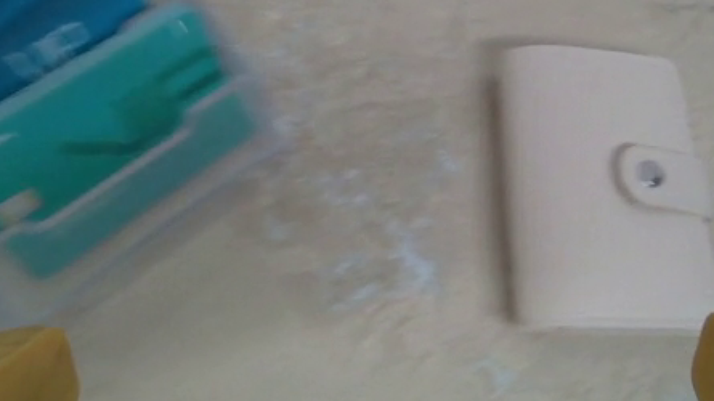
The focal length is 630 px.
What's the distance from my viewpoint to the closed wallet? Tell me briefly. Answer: The closed wallet is at a depth of 22.9 cm.
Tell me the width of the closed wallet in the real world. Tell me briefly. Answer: For the closed wallet, the width is 7.7 cm.
